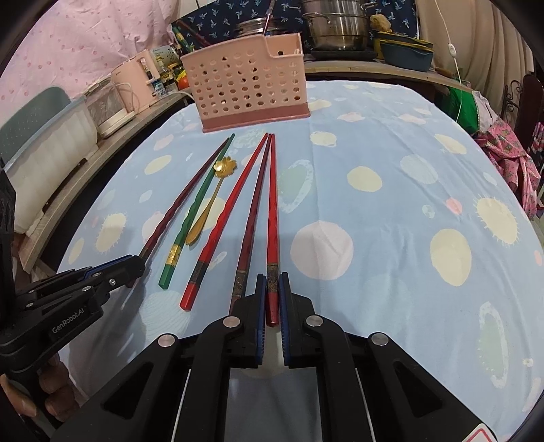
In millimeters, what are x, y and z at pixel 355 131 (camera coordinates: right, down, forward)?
(108, -127, 242)

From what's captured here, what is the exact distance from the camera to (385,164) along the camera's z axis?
0.192 metres

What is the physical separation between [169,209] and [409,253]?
0.227 meters

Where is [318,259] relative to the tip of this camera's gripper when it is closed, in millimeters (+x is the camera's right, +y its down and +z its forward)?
(30, -15, 15)

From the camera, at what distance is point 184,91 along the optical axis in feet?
1.962

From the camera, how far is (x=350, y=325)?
11.1 cm

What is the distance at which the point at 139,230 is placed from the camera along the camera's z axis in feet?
0.674

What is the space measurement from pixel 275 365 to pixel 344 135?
25.5 cm

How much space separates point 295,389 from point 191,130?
42.2cm

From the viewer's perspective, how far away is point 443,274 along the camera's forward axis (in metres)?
0.112

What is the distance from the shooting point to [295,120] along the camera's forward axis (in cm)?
29.1

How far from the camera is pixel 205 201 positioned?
20.9 cm

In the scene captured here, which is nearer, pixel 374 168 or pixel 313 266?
pixel 313 266

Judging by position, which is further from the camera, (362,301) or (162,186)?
(162,186)

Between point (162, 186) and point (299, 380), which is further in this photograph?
point (162, 186)

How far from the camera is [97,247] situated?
0.207m

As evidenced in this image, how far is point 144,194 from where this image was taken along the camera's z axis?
24.9 cm

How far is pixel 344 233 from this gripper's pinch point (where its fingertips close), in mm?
66

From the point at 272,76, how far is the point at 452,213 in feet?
0.945

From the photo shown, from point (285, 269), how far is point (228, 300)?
0.148ft

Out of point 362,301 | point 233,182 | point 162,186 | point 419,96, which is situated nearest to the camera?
point 362,301

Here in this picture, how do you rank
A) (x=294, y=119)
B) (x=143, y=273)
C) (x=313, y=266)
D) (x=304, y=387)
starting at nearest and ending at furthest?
(x=304, y=387) → (x=313, y=266) → (x=143, y=273) → (x=294, y=119)

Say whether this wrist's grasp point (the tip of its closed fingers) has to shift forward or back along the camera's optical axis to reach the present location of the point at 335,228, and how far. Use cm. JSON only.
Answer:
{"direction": "forward", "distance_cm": 2.8}

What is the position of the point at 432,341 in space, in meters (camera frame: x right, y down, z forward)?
(0.098, 0.070, 0.088)

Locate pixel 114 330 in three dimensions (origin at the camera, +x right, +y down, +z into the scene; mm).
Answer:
(-143, 91, 132)

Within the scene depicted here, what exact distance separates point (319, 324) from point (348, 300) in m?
0.059

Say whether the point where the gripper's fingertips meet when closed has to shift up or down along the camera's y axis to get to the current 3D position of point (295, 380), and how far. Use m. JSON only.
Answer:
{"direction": "down", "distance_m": 0.050}
